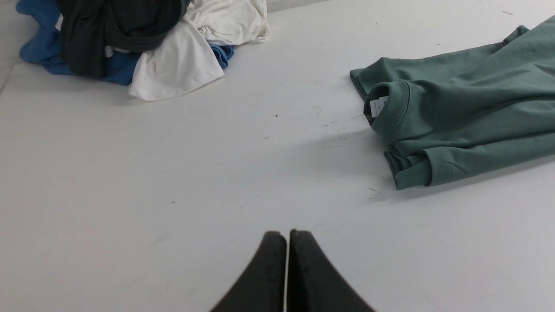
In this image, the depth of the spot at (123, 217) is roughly 17 in.
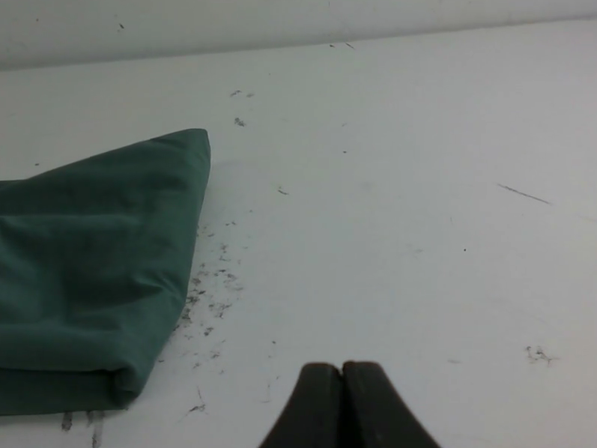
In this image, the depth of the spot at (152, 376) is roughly 13 in.
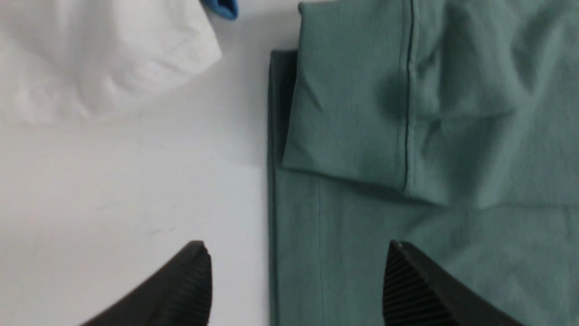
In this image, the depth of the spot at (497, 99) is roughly 8 in.
